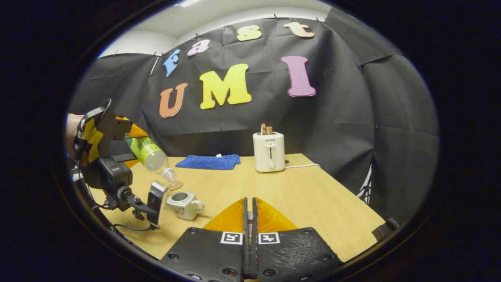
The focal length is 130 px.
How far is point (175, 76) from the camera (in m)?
0.79
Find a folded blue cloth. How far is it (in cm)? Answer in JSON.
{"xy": [208, 161], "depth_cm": 64.8}
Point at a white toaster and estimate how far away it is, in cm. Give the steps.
Position in the image: (269, 152)
Edges: (254, 152), (284, 151)
Size in pixels = sqrt((284 - 254)^2 + (152 - 151)^2) = 30 px
Real size ≈ 12.0 cm
Distance = focal length * real size / size in pixels = 130 * 12.0 / 30 = 52.0 cm
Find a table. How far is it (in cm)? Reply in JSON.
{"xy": [313, 204], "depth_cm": 23.9}
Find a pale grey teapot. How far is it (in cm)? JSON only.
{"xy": [184, 204], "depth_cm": 19.2}
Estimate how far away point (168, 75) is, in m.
0.80
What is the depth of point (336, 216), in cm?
17.1
